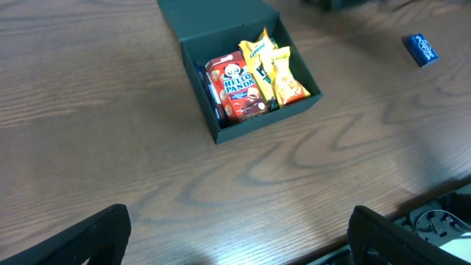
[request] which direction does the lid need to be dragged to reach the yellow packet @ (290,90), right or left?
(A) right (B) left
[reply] A
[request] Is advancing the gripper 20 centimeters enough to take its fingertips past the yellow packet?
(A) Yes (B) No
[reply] B
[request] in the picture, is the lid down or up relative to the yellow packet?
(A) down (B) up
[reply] B
